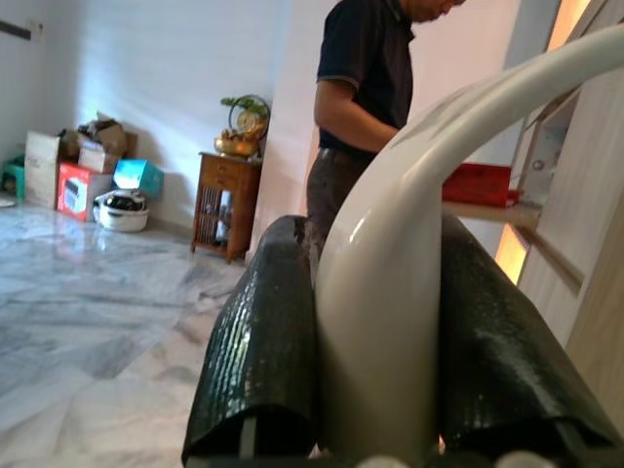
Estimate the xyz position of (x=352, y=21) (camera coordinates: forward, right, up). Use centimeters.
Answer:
(91.8, 9.9, 48.7)

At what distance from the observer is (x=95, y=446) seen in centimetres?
104.3

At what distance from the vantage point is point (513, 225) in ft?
2.934

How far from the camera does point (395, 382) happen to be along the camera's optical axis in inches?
2.39

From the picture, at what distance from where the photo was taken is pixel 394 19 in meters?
0.991

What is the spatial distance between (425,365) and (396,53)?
1.062 m

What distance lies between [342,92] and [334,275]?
0.906 m

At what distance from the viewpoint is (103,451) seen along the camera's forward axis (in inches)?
40.42

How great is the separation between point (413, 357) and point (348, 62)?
3.071 ft

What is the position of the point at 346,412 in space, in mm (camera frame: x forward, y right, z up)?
(63, 6, -29)

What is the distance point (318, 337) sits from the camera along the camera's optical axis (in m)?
0.064

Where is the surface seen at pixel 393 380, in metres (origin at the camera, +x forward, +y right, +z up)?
(0.061, 0.013, -0.023)

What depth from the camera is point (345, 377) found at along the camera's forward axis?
6.2cm

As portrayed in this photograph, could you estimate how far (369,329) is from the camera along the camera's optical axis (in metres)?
0.060

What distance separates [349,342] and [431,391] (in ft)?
0.051

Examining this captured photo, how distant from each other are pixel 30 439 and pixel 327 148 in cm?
109.4

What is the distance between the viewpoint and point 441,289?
0.065 m
